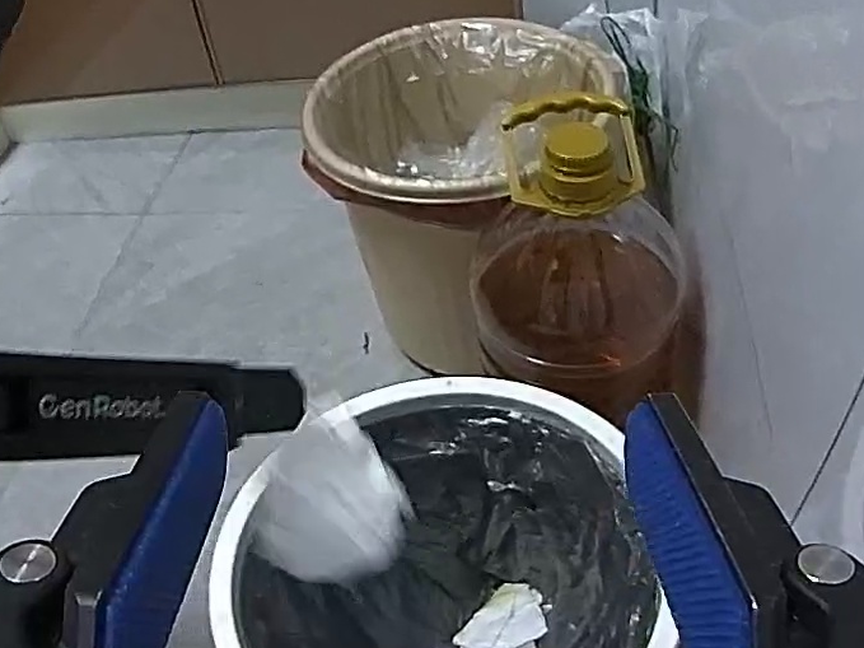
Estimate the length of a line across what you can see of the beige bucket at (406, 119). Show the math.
Real span ≈ 28.8 cm
Opposite edges: (370, 281), (501, 20)
Span in pixels = sqrt((501 - 370)^2 + (281 - 20)^2) = 292 px
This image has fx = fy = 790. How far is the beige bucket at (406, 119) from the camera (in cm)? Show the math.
Distance from the camera = focal length * real span / span in pixels = 790 * 28.8 / 292 = 77.9 cm
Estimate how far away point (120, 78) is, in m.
1.16
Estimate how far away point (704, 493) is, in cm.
8.9
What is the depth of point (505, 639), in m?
0.51
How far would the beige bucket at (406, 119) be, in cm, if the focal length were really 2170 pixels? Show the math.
Distance from the camera = focal length * real span / span in pixels = 2170 * 28.8 / 292 = 214.0 cm
